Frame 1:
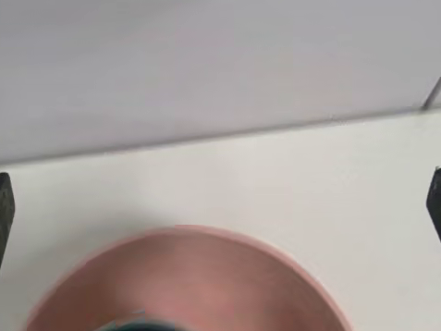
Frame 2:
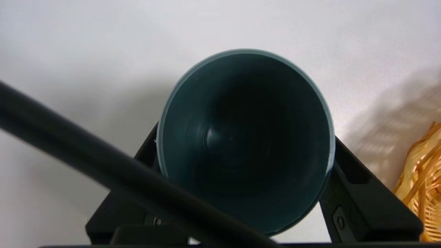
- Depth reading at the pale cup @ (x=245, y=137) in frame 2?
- about 161 mm
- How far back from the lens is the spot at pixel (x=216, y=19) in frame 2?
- about 196 mm
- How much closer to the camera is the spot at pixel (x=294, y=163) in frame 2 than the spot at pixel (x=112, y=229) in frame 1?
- 231 mm
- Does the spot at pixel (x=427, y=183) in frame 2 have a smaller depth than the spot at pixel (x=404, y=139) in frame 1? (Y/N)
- Y
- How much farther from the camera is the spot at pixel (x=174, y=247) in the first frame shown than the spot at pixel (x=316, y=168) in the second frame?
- 178 mm
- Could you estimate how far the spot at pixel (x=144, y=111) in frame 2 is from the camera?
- about 195 mm
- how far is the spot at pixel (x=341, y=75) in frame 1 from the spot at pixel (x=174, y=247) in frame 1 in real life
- about 130 mm
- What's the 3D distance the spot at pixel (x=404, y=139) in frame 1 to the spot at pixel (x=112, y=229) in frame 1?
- about 180 mm
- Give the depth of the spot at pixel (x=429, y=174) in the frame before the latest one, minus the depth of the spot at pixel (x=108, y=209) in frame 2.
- 285 mm
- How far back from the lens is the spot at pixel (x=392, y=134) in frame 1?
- about 365 mm
